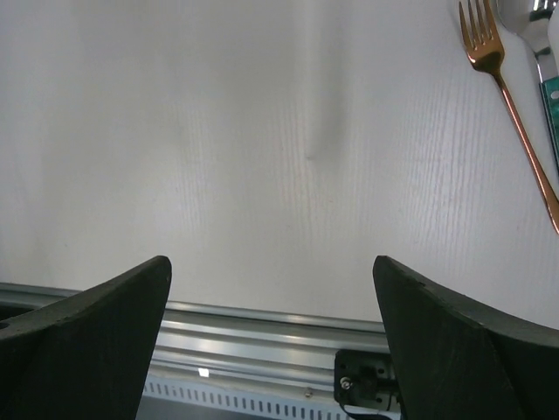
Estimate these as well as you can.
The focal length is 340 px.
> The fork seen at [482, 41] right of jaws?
Yes
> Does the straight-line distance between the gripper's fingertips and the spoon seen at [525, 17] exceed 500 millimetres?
No
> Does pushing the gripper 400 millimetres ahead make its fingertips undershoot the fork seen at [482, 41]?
No
